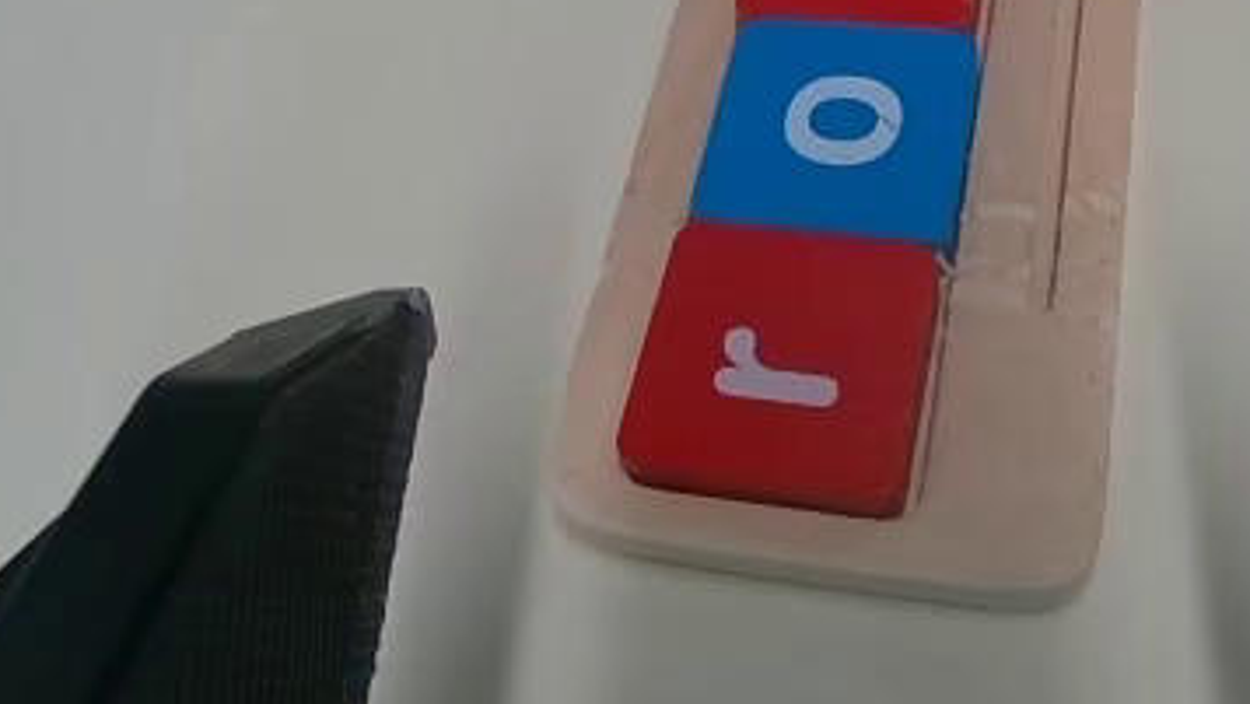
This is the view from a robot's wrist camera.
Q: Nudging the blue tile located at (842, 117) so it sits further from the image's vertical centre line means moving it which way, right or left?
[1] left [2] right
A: 2
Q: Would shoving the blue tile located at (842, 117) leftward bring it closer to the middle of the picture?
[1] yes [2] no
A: 1
